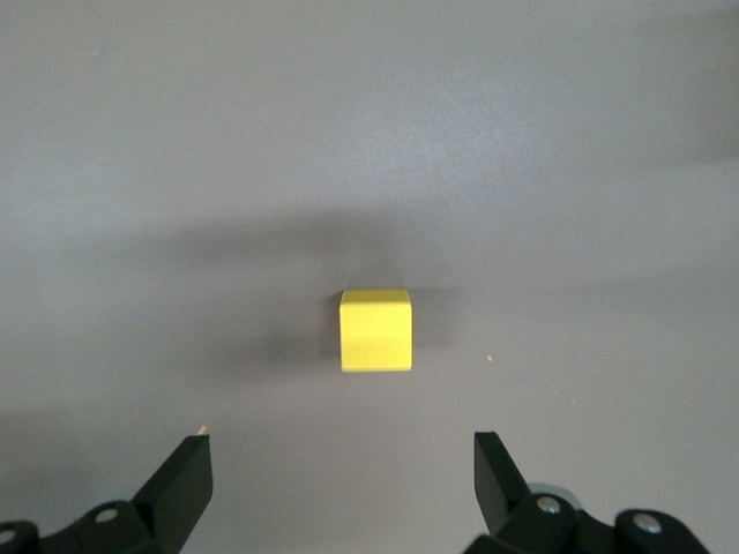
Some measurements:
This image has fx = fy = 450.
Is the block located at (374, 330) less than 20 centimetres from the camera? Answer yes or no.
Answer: No.
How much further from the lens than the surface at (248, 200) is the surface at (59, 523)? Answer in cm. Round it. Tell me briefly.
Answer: Roughly 6 centimetres.
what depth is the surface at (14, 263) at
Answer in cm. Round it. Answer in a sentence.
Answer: The surface at (14, 263) sits about 35 centimetres away.
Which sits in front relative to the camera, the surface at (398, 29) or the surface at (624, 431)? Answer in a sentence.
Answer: The surface at (398, 29) is closer.
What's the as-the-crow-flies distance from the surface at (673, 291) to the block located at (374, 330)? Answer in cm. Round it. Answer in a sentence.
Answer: That's roughly 24 centimetres.
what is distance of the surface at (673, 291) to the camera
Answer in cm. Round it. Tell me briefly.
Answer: Approximately 35 centimetres.
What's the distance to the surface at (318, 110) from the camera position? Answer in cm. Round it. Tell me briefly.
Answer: Roughly 32 centimetres from the viewpoint.
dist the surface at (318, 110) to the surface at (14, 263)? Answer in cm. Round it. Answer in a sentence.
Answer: I get 27 centimetres.
